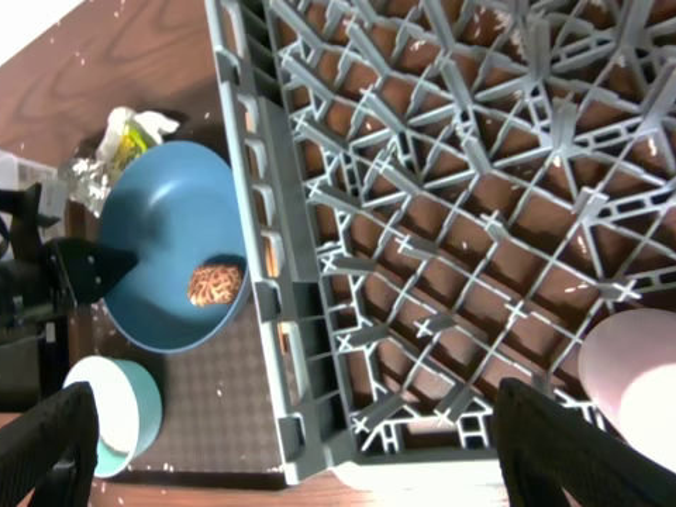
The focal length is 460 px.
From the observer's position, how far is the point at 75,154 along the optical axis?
1.825ft

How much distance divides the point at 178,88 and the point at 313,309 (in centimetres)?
30.7

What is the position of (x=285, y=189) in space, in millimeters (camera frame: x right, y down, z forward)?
(-45, -54, 385)

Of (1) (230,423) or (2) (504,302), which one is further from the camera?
(1) (230,423)

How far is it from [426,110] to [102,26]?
1.504 ft

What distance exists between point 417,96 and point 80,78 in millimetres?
465

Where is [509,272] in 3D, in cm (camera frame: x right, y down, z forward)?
(12.7, 1.4, 35.1)

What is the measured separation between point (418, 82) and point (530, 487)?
33.5 cm

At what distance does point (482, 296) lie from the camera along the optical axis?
356mm

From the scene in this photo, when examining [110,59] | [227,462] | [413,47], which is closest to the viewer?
[413,47]

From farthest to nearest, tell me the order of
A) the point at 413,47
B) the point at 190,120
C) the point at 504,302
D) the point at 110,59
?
the point at 110,59
the point at 190,120
the point at 413,47
the point at 504,302

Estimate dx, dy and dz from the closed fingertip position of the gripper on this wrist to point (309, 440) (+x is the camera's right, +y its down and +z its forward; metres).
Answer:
(-0.013, 0.098, 0.229)

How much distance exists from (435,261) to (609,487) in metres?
0.31

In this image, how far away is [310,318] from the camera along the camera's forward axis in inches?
14.50

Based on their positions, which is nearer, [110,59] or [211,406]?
[211,406]

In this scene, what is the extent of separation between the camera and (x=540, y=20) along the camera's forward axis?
0.892 feet

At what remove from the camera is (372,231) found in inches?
15.50

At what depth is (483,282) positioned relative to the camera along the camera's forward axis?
1.098ft

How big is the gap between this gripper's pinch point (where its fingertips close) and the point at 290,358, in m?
0.26

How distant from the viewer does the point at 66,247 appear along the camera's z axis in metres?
0.39

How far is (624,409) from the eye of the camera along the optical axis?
22.9 centimetres

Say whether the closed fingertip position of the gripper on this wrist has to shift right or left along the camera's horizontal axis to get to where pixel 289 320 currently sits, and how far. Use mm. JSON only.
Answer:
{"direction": "left", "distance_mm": 29}

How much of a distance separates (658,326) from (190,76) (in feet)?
1.56

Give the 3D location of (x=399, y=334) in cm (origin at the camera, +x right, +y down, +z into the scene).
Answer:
(4.9, 6.6, 37.7)

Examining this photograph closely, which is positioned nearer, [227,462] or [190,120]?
[227,462]

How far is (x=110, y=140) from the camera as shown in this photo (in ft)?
1.68

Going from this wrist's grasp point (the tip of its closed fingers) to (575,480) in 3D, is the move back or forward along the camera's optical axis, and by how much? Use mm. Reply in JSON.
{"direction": "back", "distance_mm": 24}
